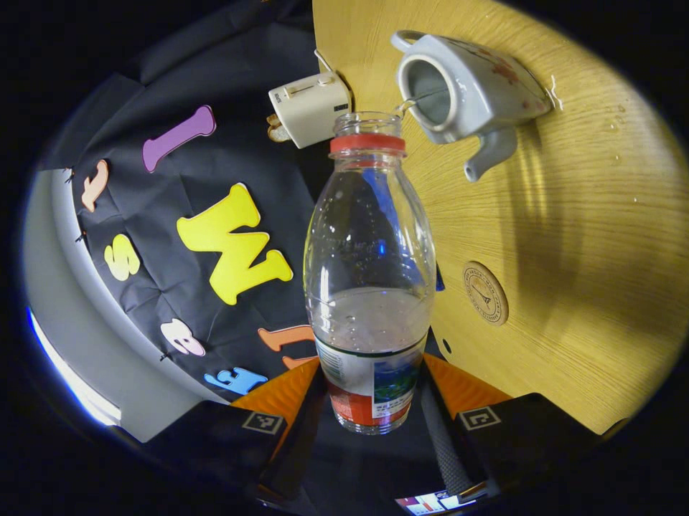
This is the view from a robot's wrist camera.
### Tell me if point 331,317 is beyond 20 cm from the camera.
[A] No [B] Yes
[A]

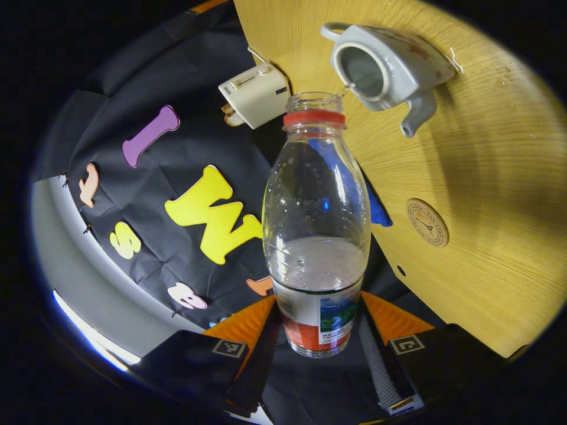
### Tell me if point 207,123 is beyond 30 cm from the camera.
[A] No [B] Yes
[B]

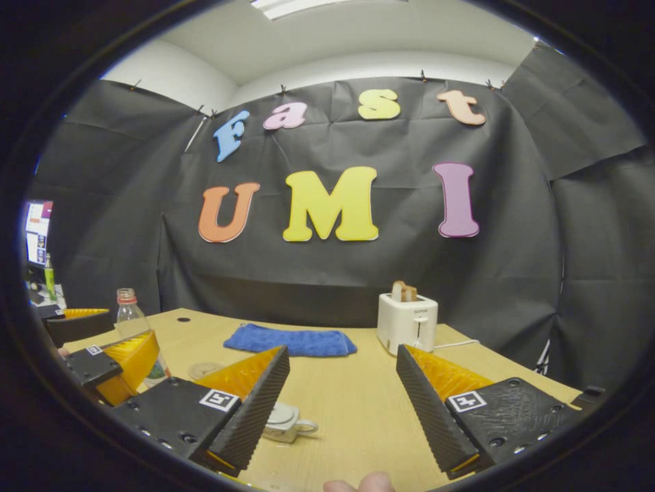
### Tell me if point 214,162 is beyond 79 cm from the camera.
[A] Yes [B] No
[A]

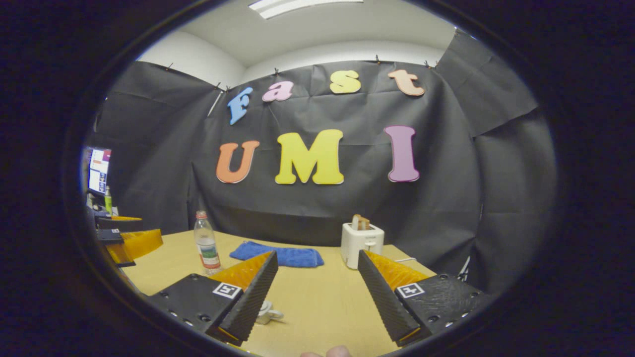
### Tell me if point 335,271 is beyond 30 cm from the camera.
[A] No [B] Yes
[B]

